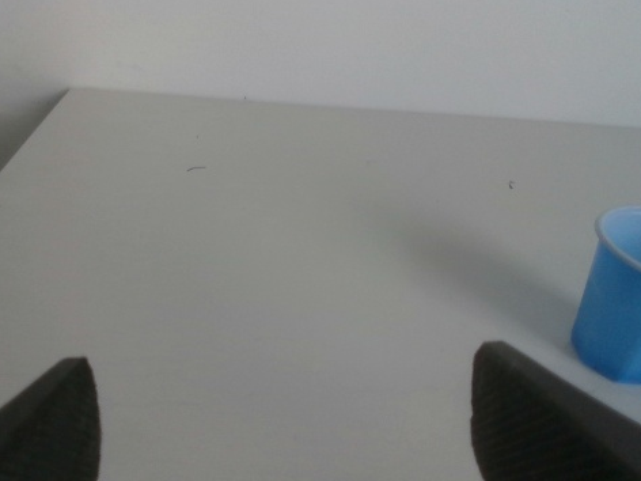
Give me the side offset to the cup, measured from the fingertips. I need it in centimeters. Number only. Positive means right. 17.3
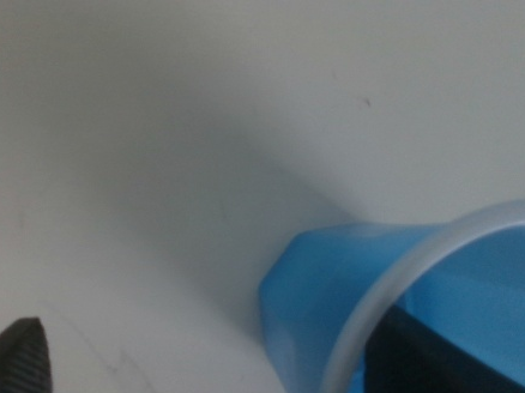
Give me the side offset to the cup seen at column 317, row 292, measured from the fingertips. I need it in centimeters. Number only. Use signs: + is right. 2.9
